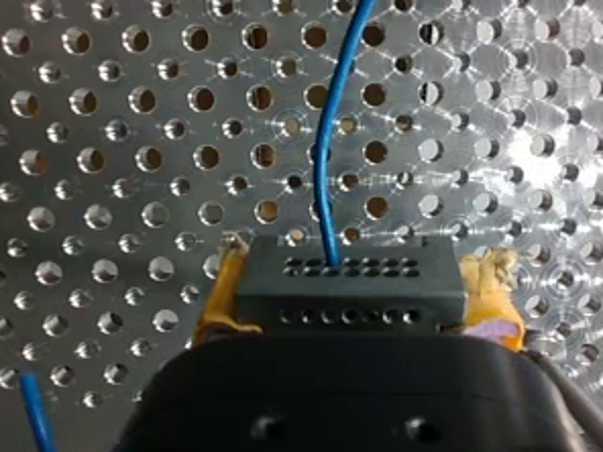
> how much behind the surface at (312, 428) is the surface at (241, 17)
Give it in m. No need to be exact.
The gap is 0.14 m.
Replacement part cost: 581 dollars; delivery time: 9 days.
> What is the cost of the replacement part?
The replacement part costs 581 dollars.
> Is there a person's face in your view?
No, there isn't.
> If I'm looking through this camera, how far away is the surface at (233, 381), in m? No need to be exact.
Roughly 0.08 m from the viewpoint.
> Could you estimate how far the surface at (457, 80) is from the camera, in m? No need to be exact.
About 0.21 m from the camera.
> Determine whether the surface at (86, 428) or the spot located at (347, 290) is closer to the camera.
I'd say the spot located at (347, 290).
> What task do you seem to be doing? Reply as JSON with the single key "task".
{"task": "handling a grey connector-like block with a blue cable over a perforated metal surface"}
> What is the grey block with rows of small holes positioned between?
The grey block is between two yellow-orange fingertips, one on its left and one on its right.
